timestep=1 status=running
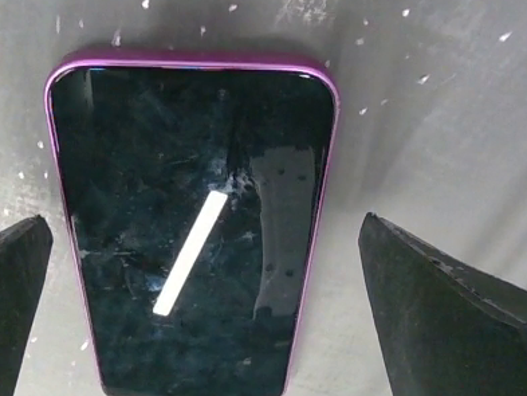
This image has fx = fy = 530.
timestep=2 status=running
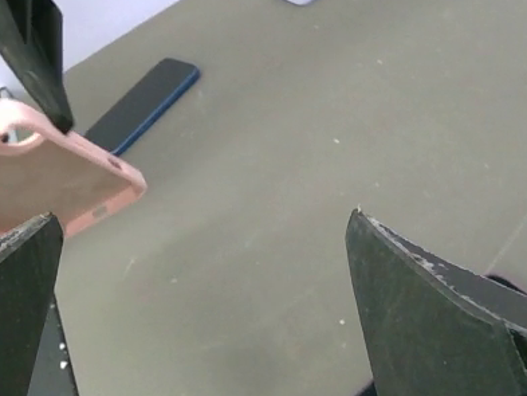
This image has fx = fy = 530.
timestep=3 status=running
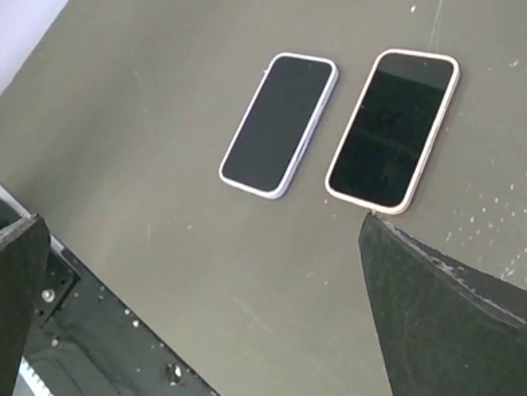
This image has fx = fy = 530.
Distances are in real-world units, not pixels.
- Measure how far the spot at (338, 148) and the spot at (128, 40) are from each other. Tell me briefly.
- roughly 356mm
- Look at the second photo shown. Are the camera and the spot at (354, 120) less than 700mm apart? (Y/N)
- Y
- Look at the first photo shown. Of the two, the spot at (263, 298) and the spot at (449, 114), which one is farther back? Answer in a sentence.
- It's the spot at (263, 298).
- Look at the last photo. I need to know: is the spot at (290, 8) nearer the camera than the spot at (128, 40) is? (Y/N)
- Y
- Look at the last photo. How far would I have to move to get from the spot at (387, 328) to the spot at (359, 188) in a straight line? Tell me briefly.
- Around 337mm, point to point.
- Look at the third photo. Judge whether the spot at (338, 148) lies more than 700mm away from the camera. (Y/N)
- N
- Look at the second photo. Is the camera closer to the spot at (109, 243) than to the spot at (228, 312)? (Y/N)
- N
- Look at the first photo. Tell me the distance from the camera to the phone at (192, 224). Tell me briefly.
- About 148mm.
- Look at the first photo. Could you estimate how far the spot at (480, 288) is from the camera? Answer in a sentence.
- The spot at (480, 288) sits about 99mm away.
